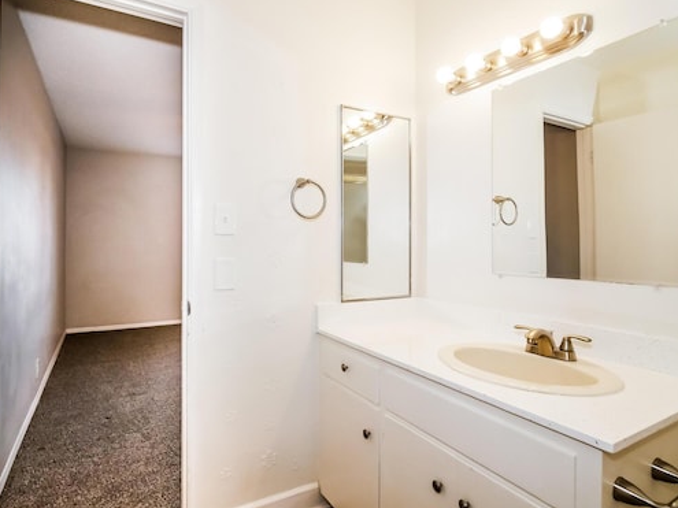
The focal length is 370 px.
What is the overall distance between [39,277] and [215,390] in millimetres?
2441

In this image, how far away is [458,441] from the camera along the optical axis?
1040 millimetres

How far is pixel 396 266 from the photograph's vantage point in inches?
75.1

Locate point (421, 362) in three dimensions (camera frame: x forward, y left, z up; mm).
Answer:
(1212, -262, -348)

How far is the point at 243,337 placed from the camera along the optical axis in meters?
1.51

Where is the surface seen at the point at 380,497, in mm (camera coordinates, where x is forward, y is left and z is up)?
(1311, -141, -855)

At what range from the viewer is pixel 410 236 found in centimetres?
195

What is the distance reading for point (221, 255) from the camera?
1.46 m

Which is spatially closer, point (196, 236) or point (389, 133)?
point (196, 236)

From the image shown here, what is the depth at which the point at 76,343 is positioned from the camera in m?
4.25

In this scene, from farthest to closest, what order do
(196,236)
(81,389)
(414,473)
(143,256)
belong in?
1. (143,256)
2. (81,389)
3. (196,236)
4. (414,473)

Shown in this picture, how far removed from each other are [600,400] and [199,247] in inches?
52.2

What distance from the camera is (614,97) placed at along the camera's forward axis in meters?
1.27

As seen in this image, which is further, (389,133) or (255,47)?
(389,133)

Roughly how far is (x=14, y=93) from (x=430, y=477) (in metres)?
2.72

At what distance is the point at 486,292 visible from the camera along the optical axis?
167 cm

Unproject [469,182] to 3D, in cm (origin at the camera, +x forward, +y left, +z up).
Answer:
(173, -59, 33)

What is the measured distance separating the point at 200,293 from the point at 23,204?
187cm

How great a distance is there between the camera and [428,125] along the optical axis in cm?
191

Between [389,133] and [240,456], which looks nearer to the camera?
[240,456]

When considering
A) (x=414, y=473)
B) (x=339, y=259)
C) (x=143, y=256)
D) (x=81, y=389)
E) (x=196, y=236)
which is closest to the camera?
(x=414, y=473)

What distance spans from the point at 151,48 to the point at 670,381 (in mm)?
2940

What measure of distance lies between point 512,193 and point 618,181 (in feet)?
1.21
